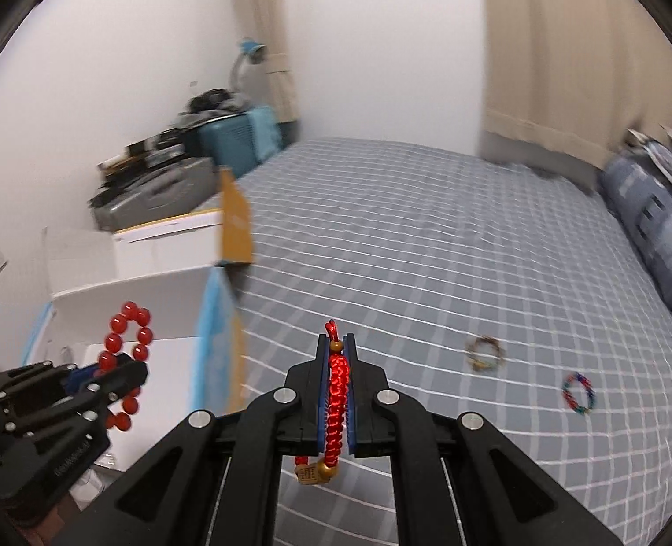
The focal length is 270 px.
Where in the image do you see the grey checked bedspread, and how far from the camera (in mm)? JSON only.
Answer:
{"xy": [420, 254], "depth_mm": 519}

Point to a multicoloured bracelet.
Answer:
[578, 394]

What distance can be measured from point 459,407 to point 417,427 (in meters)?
0.258

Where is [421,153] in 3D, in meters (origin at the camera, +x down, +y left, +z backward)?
(-0.467, -0.332, -0.953)

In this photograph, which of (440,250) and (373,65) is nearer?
(440,250)

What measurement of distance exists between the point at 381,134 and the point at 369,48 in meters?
0.404

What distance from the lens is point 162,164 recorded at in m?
0.743

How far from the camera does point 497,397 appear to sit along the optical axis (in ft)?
0.853

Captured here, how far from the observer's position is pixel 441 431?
0.213 ft

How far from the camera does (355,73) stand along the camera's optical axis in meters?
0.925

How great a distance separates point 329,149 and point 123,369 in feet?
3.564

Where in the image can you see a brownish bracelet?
(486, 353)

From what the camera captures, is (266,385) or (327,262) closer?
(266,385)

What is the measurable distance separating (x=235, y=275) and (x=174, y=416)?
28.1cm

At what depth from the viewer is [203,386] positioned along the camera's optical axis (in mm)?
187

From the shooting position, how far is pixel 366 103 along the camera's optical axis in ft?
3.267

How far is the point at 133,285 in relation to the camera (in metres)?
0.278

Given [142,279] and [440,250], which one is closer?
[142,279]

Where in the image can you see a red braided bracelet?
(337,395)

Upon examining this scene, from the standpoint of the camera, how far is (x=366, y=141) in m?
1.071

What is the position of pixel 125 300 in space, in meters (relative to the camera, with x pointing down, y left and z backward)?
(0.037, 0.289, -0.289)
